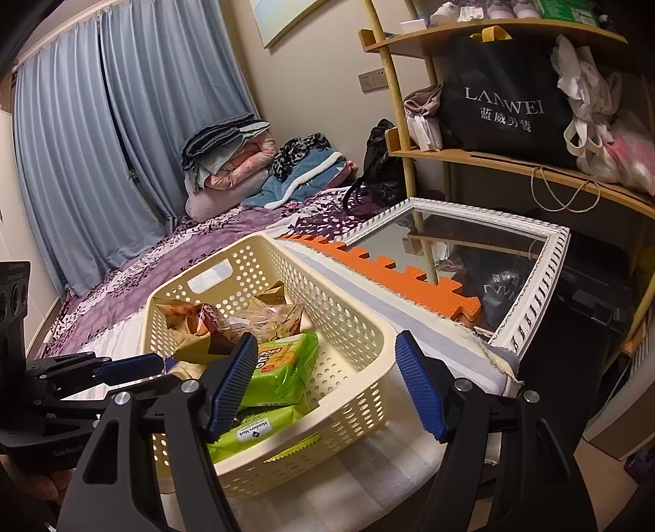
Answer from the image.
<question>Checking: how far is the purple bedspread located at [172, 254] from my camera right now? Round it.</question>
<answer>108 centimeters</answer>
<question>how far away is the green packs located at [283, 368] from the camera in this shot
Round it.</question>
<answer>14 centimeters</answer>
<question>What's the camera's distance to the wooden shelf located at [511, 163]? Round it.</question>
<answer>38 centimeters</answer>
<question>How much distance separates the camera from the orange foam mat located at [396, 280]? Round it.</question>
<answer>34 centimeters</answer>
